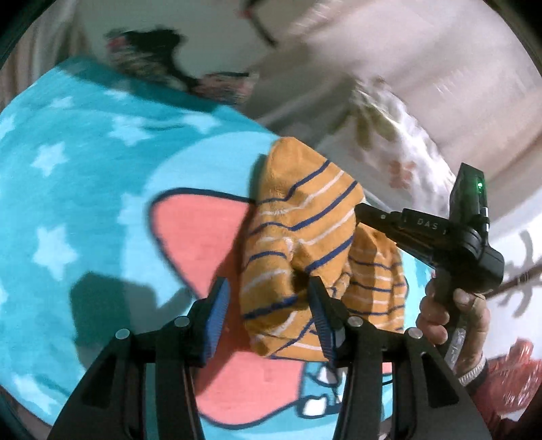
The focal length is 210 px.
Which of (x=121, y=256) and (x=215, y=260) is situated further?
(x=215, y=260)

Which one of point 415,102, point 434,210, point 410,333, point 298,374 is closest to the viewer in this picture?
point 410,333

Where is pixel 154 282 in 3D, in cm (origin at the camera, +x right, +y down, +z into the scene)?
(-10.5, 5.2, 16.7)

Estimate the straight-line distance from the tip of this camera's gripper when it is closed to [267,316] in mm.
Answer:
46

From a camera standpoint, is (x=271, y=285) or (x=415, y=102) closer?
(x=271, y=285)

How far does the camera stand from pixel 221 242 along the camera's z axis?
0.22 meters

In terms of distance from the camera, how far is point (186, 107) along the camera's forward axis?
0.26 meters

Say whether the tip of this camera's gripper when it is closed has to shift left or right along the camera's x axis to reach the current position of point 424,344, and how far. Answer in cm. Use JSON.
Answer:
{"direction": "right", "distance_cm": 6.3}

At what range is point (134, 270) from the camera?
0.524 feet

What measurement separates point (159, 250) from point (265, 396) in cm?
19.2

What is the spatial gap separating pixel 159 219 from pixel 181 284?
0.229ft

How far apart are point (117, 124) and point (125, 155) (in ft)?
0.19

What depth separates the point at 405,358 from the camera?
0.05 m

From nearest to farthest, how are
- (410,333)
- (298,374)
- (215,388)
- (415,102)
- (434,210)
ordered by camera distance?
(410,333) < (215,388) < (298,374) < (415,102) < (434,210)

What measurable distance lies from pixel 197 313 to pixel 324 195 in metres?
0.17

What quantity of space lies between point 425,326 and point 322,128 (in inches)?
14.20

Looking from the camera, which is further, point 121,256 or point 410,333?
point 121,256

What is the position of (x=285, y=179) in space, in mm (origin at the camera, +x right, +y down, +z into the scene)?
(18, -50, 220)

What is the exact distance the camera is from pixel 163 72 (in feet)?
0.69

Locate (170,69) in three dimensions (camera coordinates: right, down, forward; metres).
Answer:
(-0.136, -0.219, 0.205)

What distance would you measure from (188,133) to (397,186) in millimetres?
403

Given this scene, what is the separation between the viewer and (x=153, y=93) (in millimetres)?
235

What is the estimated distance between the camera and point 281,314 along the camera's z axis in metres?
0.15

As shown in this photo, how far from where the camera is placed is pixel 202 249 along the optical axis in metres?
0.20

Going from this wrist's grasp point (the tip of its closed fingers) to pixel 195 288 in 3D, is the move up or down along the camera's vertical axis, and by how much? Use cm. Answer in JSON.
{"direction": "down", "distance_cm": 2.6}

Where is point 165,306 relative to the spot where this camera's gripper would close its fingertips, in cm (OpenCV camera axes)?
(-9.4, 3.9, 3.3)

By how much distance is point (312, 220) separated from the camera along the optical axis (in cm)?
20.3
